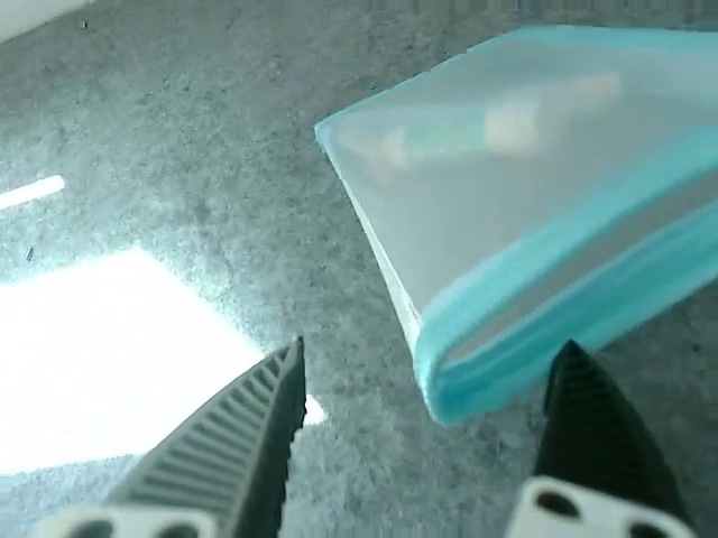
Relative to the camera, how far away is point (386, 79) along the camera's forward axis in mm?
300

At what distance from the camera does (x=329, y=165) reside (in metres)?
0.293

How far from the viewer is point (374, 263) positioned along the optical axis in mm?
267

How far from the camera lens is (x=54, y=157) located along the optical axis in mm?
352

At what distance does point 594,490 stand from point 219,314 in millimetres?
236

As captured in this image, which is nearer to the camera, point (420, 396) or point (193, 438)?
point (193, 438)

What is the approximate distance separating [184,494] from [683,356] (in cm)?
21.5

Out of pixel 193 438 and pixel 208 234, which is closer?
pixel 193 438

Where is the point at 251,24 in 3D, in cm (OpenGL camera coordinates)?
(-7.1, 16.6, -34.1)

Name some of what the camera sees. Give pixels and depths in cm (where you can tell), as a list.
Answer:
- grey table [169, 168]: 32.3 cm
- single teal-trimmed translucent pouch [527, 191]

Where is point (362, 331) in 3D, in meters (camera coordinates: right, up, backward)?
(0.003, -0.030, -0.257)

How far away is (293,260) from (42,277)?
17.1 centimetres

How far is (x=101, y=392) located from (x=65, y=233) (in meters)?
0.111

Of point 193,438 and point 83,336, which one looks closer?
point 193,438

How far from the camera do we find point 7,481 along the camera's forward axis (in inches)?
11.37

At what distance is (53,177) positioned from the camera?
0.347m

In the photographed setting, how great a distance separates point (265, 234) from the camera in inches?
11.42

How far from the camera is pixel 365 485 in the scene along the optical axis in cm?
23.5
